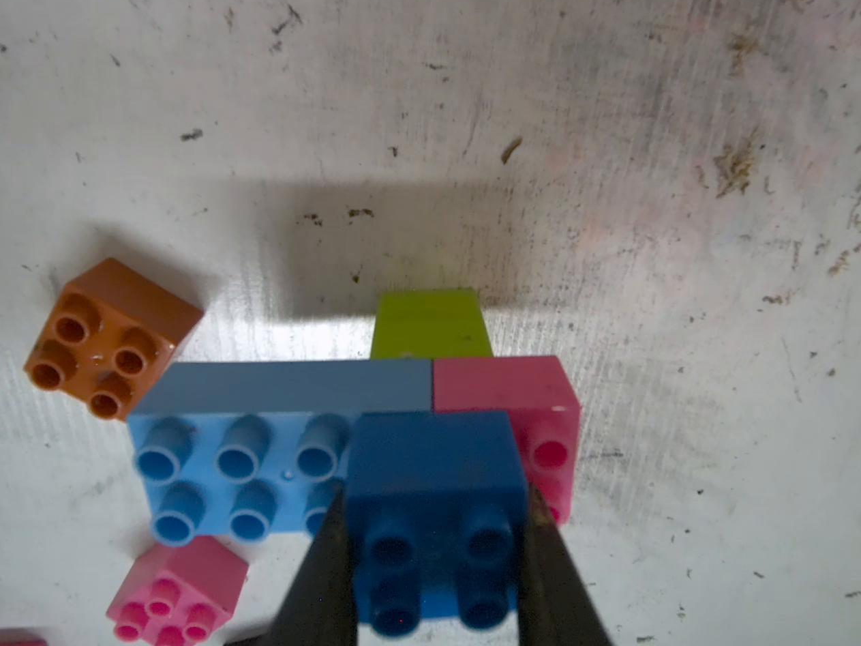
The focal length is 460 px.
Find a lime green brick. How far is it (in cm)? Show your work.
Position in the image: (427, 325)
Endpoints: (375, 327), (483, 322)
Size in pixels = √((483 − 375)² + (327 − 322)²) = 108 px
Physical size ≈ 3.1 cm
Depth = focal length × physical size ÷ size in pixels = 460 × 3.1 ÷ 108 = 13.2 cm
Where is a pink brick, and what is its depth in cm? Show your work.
Position in the image: (177, 597)
Endpoints: (131, 566), (223, 624)
Size in pixels = √((223 − 131)² + (624 − 566)²) = 109 px
Physical size ≈ 3.9 cm
Depth = focal length × physical size ÷ size in pixels = 460 × 3.9 ÷ 109 = 16.5 cm
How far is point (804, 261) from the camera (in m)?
0.159
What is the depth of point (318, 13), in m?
0.122
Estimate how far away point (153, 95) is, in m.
0.125
